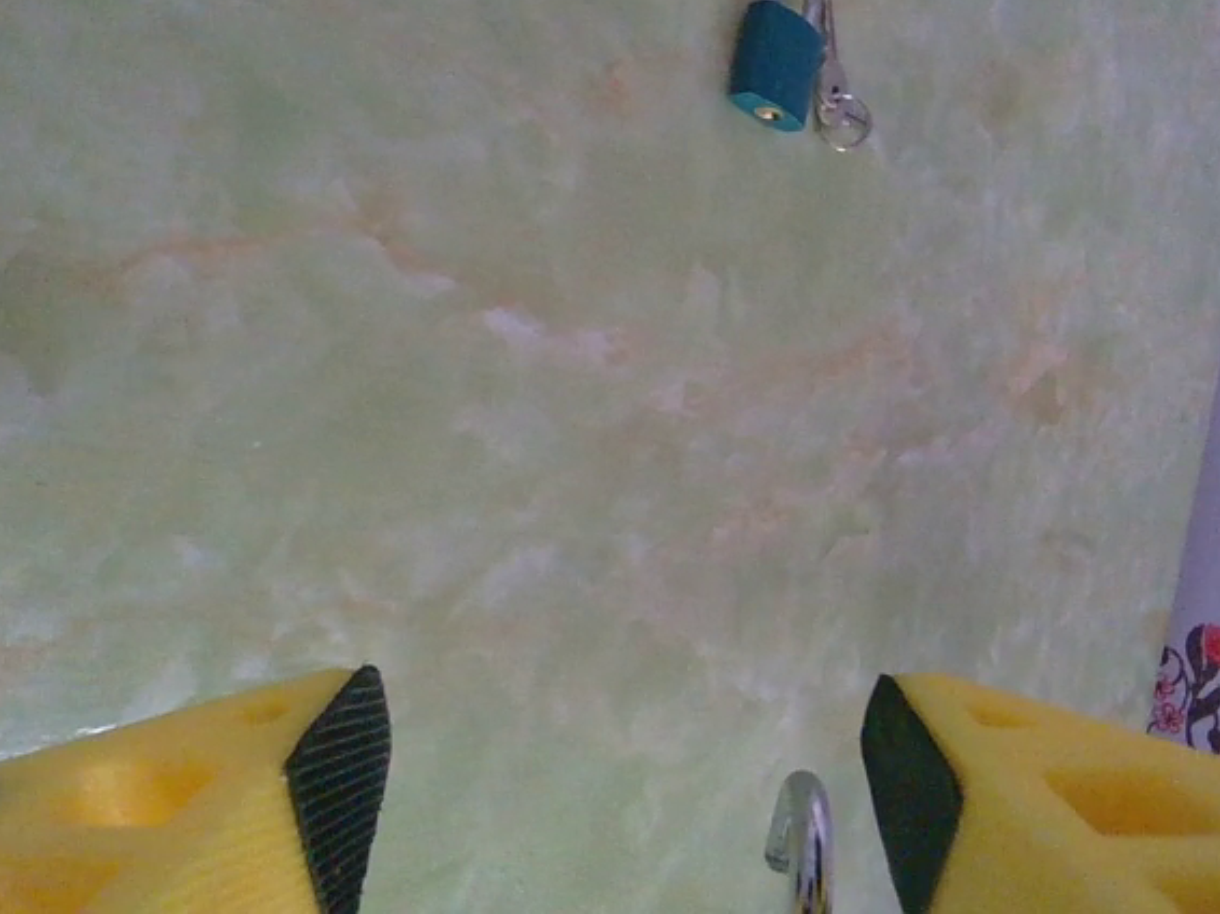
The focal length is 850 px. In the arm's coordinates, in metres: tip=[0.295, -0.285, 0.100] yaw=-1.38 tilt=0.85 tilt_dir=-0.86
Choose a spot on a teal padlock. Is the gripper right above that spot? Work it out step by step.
Teal padlock: pixel (779, 52)
Where the gripper would land: (312, 513)
Gap right in the image ≈ 0.115 m
Gap up in the image ≈ 0.099 m
Image right, in the arm's axes = (cos(yaw), sin(yaw)) = (cos(-1.38), sin(-1.38)) = (0.190, -0.982)
Image up, in the arm's axes = (-sin(yaw), cos(yaw)) = (0.982, 0.190)
Move = gap right × image right + gap up × image up = 0.115 × (0.190, -0.982) + 0.099 × (0.982, 0.190) = (0.119, -0.094) m
New position = tip + move = (0.295, -0.285) + (0.119, -0.094) = (0.414, -0.379) m
Length of the move = √(0.119² + (-0.094)²) = 0.152 m
Lined up (within 0.02 m)? 0.152 ≥ 0.02, so no
